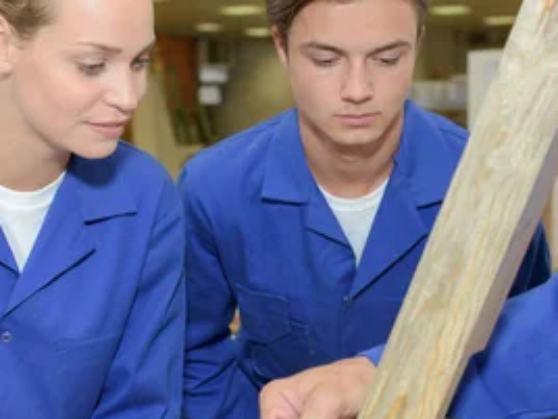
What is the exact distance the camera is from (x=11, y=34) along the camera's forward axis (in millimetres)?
1363

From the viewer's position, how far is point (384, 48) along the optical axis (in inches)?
63.4

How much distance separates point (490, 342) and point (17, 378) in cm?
57

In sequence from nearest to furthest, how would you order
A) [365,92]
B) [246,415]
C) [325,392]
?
[325,392], [365,92], [246,415]

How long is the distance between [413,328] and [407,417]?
0.24 feet

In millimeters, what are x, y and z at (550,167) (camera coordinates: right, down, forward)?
(216, -33, 873)

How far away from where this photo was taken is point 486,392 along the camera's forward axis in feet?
3.91

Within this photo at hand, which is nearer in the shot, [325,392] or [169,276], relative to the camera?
[325,392]

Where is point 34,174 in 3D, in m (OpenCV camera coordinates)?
(-0.30, -0.04, 1.42)

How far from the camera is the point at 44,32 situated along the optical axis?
1.33m

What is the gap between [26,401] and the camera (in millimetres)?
1358

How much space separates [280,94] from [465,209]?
1868 centimetres

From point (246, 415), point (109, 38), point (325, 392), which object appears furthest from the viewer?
point (246, 415)

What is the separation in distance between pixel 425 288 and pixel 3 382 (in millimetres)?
660

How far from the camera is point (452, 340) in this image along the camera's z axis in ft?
2.83

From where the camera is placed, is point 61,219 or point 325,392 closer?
point 325,392

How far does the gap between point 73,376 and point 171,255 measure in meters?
0.21

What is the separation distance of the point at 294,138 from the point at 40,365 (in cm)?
63

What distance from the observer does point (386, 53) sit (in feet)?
5.31

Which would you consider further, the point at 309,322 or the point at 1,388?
the point at 309,322

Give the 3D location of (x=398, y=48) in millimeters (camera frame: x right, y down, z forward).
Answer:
(175, -234, 1628)

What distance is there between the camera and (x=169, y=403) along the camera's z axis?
4.84 feet

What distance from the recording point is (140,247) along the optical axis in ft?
4.74
